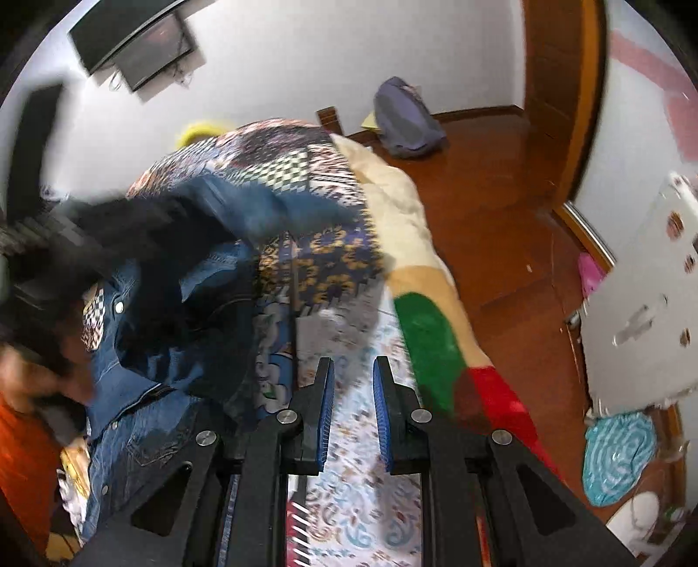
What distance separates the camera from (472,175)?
1.09m

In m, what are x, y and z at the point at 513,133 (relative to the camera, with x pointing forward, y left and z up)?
(1.236, -1.011, 1.016)

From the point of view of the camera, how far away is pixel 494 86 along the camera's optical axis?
4.004 feet

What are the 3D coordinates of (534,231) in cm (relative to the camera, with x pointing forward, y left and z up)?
(86.5, -72.2, 25.2)

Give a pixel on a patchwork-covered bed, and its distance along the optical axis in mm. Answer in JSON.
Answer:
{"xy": [306, 175], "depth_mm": 397}

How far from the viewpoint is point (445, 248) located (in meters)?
0.93

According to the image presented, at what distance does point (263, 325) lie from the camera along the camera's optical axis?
274mm

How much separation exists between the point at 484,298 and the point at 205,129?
157.0cm

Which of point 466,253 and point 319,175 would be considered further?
point 466,253

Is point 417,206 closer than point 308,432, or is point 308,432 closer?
point 308,432

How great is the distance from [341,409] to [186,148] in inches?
35.11

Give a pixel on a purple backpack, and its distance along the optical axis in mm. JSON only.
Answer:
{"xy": [406, 122], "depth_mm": 1147}

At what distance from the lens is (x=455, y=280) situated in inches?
33.89

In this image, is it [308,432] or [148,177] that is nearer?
[308,432]

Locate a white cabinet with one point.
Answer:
(646,305)

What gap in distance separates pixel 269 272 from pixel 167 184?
21.48 inches

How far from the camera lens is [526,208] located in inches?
36.60

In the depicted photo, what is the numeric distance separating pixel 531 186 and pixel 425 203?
1.826 feet

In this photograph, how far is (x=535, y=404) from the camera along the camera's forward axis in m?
0.60

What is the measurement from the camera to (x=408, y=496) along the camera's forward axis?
0.471ft

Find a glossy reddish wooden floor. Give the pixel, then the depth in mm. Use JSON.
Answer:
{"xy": [502, 227], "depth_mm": 914}

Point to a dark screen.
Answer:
[135, 48]
